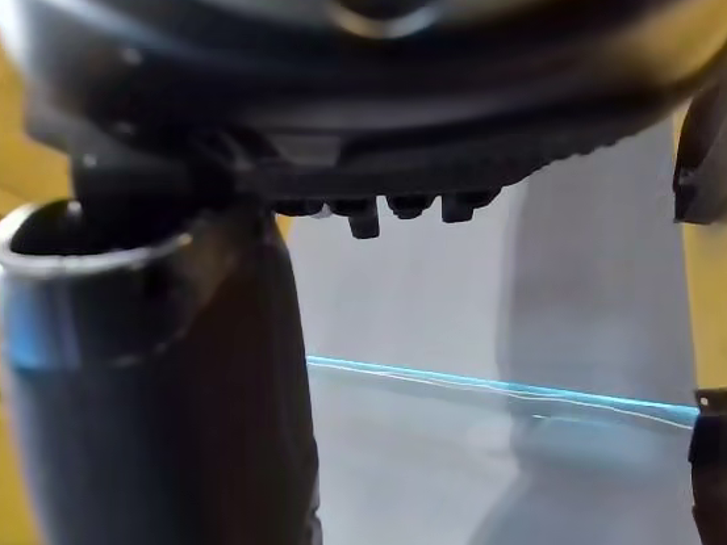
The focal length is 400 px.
Prompt: Roughly how far is point <170, 273> from point <464, 177> in the actual scene? I need it in millimeters. Reply in plain English.
Response: Point <170, 273> and point <464, 177> are 50 millimetres apart.

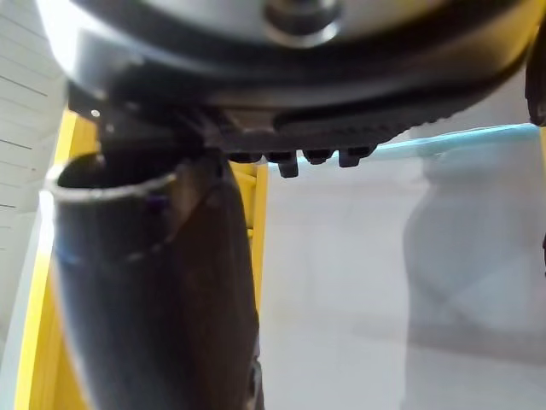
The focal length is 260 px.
Prompt: Roughly how far is point <157, 103> from point <334, 129> in the actual scene? I need it in millimeters. Reply in plain English.
Response: Point <157, 103> and point <334, 129> are 42 millimetres apart.

